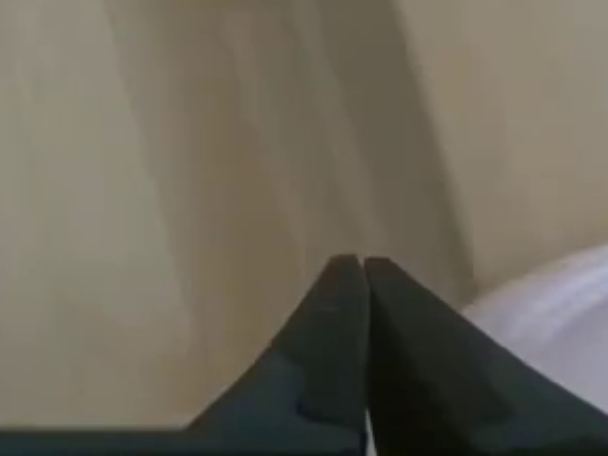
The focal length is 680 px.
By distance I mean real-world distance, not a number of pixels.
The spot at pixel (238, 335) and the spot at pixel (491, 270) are 6 in apart.
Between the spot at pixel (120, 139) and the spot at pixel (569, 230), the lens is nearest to the spot at pixel (569, 230).
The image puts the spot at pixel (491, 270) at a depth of 6 in.
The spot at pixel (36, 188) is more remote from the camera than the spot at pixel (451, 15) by 4 in.
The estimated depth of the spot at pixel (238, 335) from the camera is 11 in.
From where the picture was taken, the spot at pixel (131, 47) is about 11 in away.
